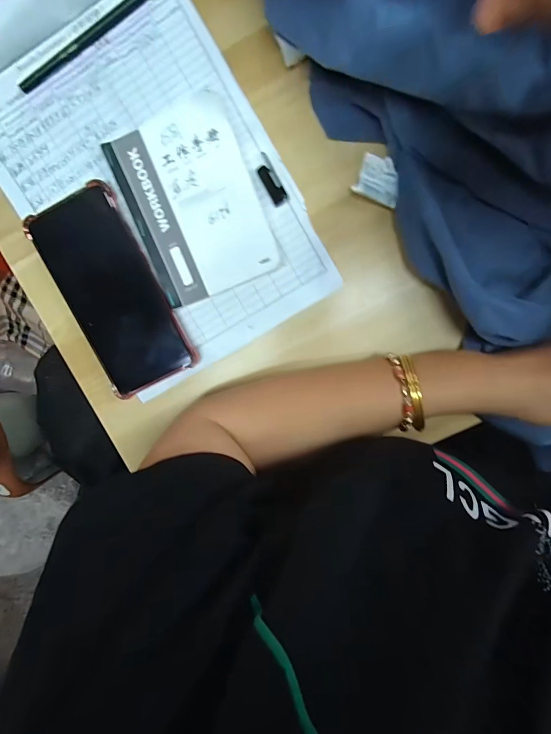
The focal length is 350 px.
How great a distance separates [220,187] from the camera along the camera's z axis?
276mm

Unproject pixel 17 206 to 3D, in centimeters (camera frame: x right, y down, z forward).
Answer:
(-21.7, -13.4, 29.6)

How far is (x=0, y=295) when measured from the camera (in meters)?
0.416

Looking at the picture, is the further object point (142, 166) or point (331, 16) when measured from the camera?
point (142, 166)

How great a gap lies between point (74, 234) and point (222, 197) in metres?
0.124

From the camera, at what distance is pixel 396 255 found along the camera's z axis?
298 mm

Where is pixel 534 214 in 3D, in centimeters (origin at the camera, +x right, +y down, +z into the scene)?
(19.0, -11.1, 25.8)

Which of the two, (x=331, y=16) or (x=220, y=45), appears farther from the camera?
(x=220, y=45)

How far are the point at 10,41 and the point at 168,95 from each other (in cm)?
12.6

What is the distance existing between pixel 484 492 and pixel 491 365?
0.088m

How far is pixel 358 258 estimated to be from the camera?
0.308m

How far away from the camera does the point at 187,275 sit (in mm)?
292

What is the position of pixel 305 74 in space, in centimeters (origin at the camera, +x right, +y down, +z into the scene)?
(2.3, -22.7, 27.4)

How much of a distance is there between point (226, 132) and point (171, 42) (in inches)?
3.40

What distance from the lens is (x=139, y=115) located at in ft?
0.929

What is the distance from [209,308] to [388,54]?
20.7 cm

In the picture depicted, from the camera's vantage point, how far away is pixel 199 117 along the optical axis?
26.8 cm

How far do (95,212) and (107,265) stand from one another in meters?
0.044

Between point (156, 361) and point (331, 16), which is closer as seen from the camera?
point (331, 16)

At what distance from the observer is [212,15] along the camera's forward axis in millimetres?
273

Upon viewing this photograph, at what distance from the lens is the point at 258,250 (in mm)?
279
